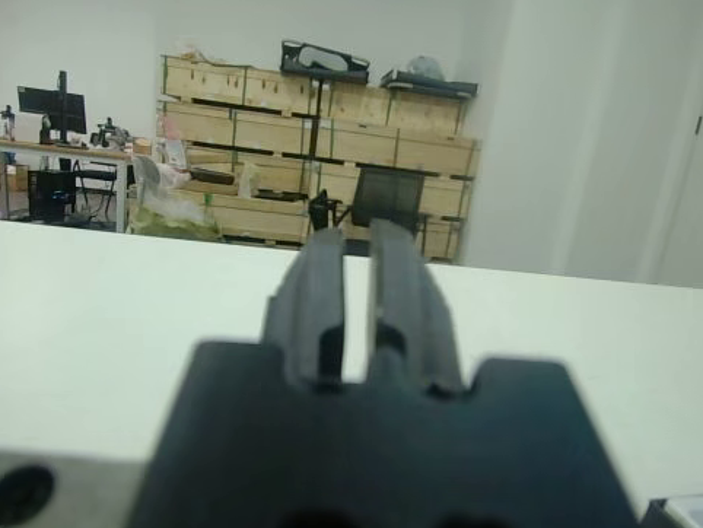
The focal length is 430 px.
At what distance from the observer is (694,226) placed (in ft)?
7.251

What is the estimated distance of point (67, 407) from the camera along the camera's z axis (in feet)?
0.797

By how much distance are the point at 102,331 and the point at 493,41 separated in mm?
2757

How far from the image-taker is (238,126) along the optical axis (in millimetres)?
2790

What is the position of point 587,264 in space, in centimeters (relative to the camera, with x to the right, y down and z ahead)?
(139.4, 0.5, 252.9)

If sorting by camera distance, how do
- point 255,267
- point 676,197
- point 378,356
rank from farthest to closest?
point 676,197
point 255,267
point 378,356

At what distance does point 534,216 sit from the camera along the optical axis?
2605 mm

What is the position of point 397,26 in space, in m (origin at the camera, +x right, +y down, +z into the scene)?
(0.304, -1.568, 2.864)

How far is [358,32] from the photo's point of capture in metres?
2.858

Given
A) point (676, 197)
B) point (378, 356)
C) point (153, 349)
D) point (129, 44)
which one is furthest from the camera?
point (129, 44)

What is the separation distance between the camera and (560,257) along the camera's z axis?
2.567 m

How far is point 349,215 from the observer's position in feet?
9.087

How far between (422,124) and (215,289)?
255.9cm

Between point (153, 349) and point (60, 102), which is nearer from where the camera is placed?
point (153, 349)

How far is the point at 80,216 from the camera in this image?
3522 mm

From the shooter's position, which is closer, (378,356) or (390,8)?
(378,356)

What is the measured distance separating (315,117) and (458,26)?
3.793 ft

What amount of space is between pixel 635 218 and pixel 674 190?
0.768 ft

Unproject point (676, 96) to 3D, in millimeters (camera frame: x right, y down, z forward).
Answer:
(1774, -914, 2323)

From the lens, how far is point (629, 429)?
11.43 inches

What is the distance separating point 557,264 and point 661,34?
1348mm

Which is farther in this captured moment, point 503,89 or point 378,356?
point 503,89

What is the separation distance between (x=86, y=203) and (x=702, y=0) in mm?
4399
